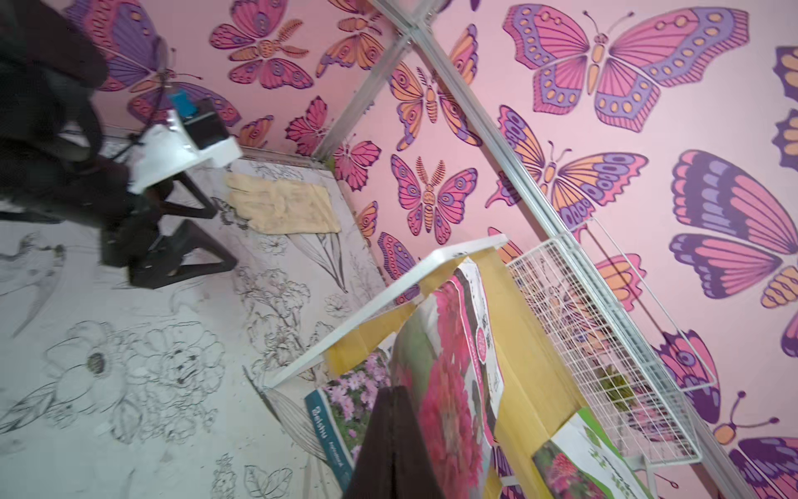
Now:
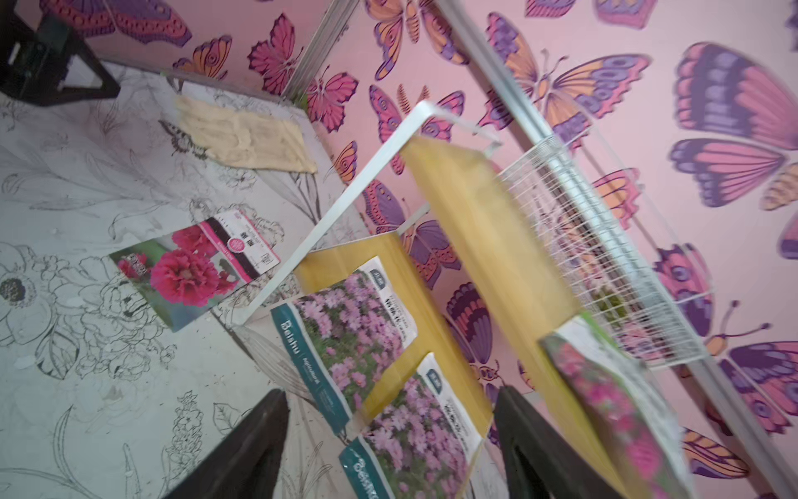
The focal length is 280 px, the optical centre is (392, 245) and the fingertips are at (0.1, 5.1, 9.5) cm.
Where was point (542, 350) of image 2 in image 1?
[535, 466]
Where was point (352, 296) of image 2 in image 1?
[372, 376]
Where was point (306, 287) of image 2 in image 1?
[333, 368]
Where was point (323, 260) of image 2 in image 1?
[347, 340]
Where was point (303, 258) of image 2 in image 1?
[331, 345]
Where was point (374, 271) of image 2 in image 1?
[391, 348]
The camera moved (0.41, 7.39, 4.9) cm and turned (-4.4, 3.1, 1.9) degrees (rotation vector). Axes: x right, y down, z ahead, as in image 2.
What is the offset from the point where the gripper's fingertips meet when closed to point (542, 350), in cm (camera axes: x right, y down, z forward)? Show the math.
Match in image 1: (535, 466)
Lens distortion: small, but non-square pixels can throw off triangulation
Depth by eye ≈ 18.7 cm
Right of the camera ≈ 10.1 cm
Down from the camera ≈ 6.5 cm
Offset = (right, down, depth) − fingertips = (10.1, 6.5, 18.7) − (0.1, 5.1, 9.5) = (10.0, 1.4, 9.2) cm
Between the fingers? no
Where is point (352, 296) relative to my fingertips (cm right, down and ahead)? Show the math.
Match in image 1: (372, 376)
Lens distortion: small, but non-square pixels can throw off triangulation
Depth by eye ≈ 31.2 cm
Right of the camera ≈ -4.4 cm
Down from the camera ≈ 5.2 cm
Offset = (right, down, depth) − fingertips = (-4.4, 5.2, 31.2) − (0.1, 5.1, 9.5) = (-4.5, 0.1, 21.7) cm
Between the fingers? no
